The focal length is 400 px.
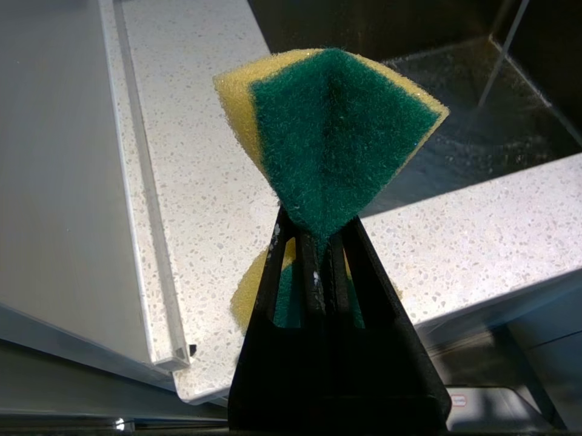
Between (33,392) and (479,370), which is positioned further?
(479,370)

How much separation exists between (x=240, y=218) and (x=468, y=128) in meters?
0.45

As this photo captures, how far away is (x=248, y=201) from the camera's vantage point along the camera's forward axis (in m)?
0.35

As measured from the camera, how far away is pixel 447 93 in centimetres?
66.0

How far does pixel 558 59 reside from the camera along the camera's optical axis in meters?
0.62

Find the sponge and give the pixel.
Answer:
[329, 132]

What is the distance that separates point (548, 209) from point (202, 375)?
0.32m

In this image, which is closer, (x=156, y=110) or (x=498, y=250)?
(x=498, y=250)

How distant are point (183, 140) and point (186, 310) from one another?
17.2 cm

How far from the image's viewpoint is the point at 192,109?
1.339ft

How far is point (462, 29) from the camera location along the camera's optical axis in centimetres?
68.1

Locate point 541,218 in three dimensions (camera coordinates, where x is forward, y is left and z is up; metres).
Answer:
(0.340, -0.214, 0.000)

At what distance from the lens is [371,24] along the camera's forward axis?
2.080 ft

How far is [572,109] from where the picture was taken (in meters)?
0.62

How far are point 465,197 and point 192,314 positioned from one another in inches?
9.95

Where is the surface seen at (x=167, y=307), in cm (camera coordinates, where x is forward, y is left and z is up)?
(27.7, 8.8, -6.4)

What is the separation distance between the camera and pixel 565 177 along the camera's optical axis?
1.178ft

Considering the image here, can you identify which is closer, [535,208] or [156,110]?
[535,208]
